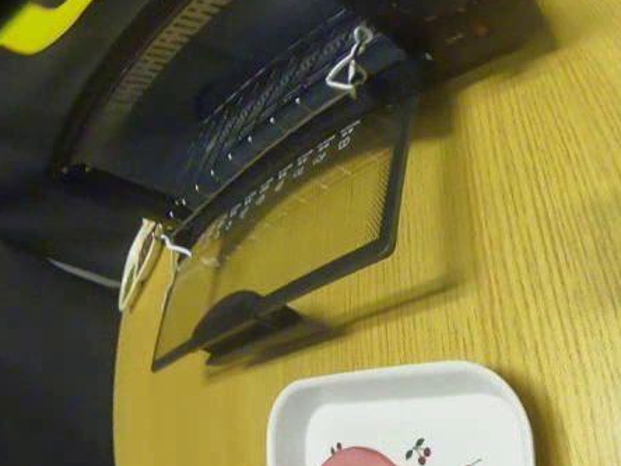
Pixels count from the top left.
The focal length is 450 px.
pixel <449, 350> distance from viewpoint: 0.175 m
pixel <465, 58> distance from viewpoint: 0.236 m
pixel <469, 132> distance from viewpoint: 0.225 m
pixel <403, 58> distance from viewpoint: 0.234 m
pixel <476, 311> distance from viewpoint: 0.174 m
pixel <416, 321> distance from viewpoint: 0.197 m
